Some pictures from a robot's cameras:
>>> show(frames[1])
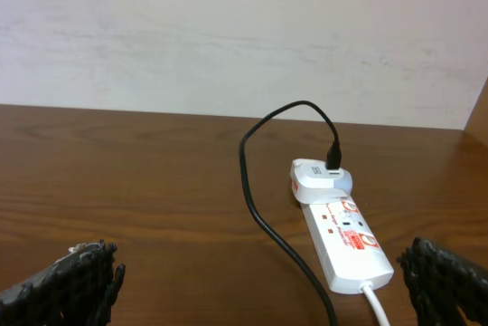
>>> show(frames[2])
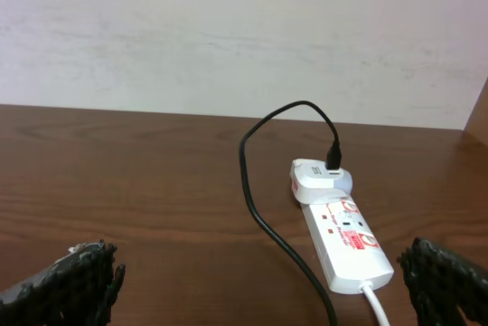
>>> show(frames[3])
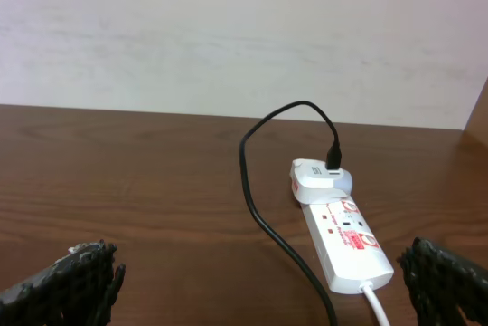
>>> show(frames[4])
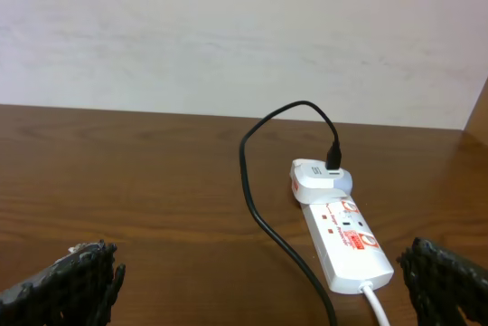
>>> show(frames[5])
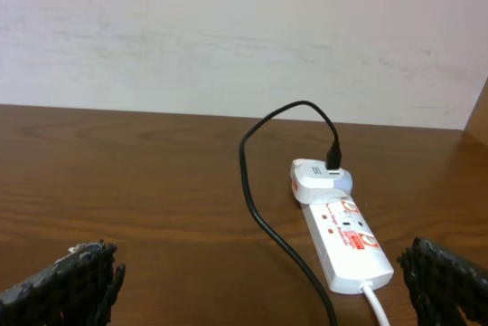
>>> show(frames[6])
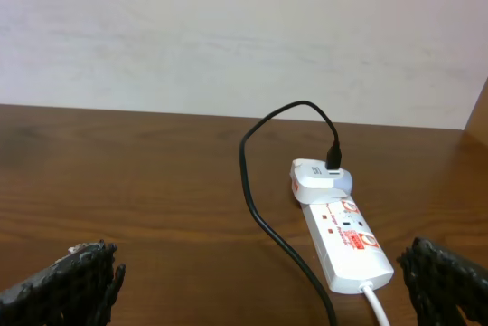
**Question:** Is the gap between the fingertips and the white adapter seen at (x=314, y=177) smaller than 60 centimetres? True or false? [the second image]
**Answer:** true

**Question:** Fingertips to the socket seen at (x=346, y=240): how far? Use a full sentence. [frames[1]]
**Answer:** Measured from the fingertips, the socket seen at (x=346, y=240) is 23.1 centimetres away.

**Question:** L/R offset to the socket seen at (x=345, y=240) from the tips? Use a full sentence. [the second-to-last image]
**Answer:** Centering the tool tip on the socket seen at (x=345, y=240) calls for a sideways translation of 9.4 centimetres to the right.

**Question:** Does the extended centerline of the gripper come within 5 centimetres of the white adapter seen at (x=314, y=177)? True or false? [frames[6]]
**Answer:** false

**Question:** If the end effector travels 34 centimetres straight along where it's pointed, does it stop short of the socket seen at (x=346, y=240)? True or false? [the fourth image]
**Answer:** false

